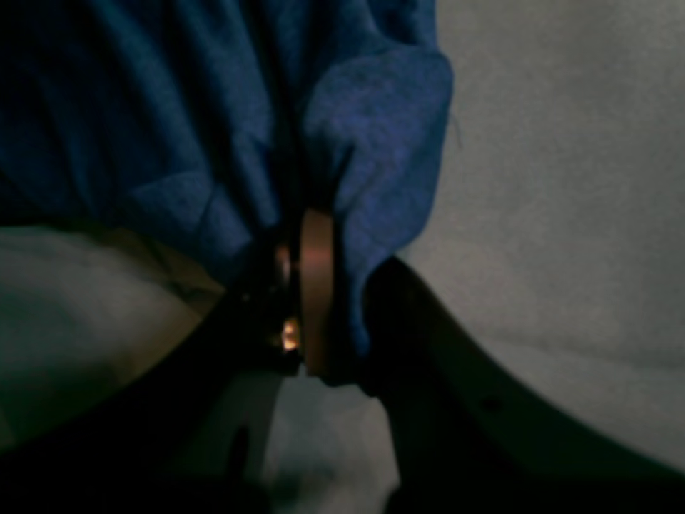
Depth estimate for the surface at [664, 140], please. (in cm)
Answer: ~17.0 centimeters
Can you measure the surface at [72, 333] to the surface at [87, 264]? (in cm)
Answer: ~3.9 centimeters
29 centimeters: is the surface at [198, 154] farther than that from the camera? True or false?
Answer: False
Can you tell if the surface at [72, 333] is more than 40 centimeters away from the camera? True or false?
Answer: False
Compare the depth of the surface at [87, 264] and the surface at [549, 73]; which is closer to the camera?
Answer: The surface at [549, 73]
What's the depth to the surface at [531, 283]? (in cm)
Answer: ~17.6 centimeters
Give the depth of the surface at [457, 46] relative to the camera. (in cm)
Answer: ~18.5 centimeters
